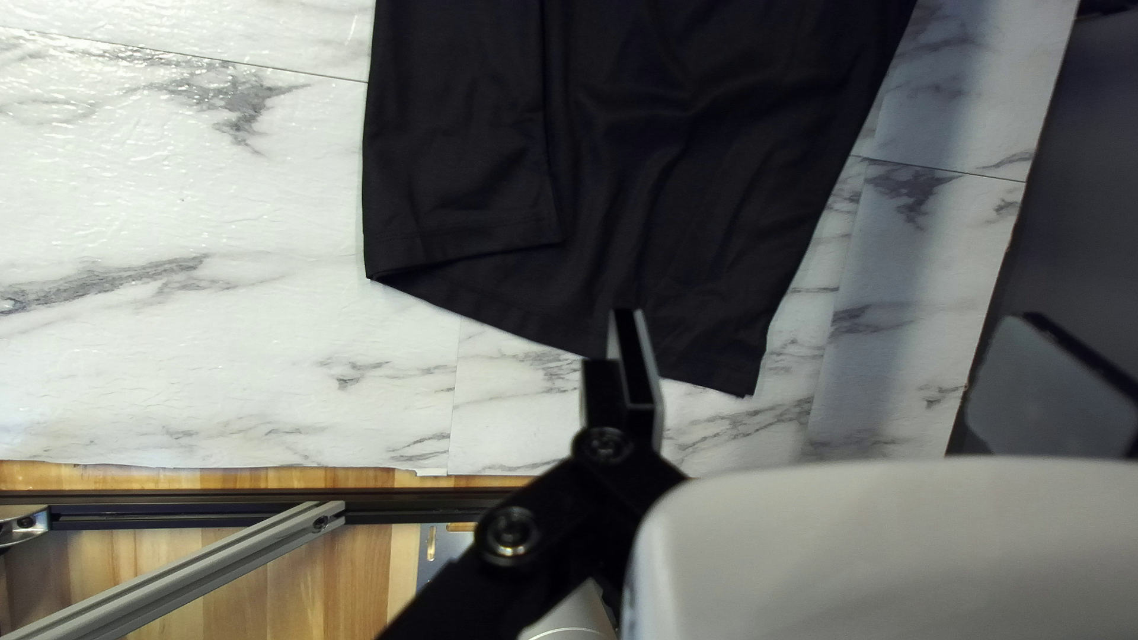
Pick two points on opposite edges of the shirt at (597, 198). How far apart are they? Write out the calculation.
Real size ≈ 34.8 cm
Edge pixels: (363, 198), (828, 198)
Size in pixels = 828 - 363 = 465 px
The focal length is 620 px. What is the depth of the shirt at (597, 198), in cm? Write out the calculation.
Distance from the camera = focal length * real size / size in pixels = 620 * 34.8 / 465 = 46.4 cm
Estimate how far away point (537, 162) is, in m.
0.434
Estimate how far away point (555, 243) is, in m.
0.451
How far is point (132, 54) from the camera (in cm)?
37.0
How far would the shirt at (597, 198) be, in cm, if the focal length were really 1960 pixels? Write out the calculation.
Distance from the camera = focal length * real size / size in pixels = 1960 * 34.8 / 465 = 146.7 cm
